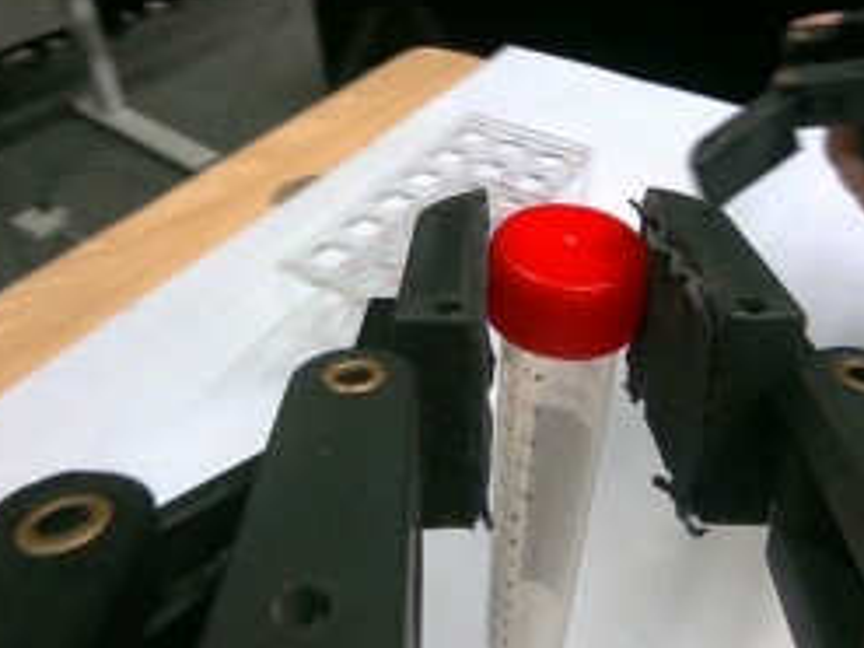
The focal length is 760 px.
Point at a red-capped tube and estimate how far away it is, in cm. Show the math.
Position in the image: (561, 338)
Opposite edges: (566, 204), (566, 359)
Span in pixels = 359 - 204 = 155 px
Real span ≈ 2.0 cm
Distance from the camera = focal length · real span / span in pixels = 760 · 2.0 / 155 = 9.8 cm
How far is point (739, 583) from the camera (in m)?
0.290
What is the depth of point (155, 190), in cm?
159.6
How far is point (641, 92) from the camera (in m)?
0.608
